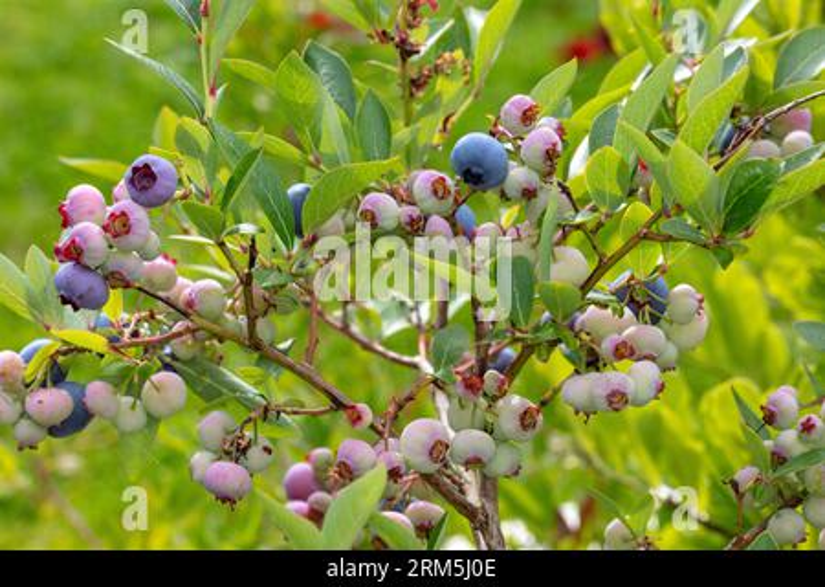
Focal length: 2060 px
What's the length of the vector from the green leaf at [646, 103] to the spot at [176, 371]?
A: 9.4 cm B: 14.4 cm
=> B
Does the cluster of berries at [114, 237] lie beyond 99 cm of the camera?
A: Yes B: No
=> B
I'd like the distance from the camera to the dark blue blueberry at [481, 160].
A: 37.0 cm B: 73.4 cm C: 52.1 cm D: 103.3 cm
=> C
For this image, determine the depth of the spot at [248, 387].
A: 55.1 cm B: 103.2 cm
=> A
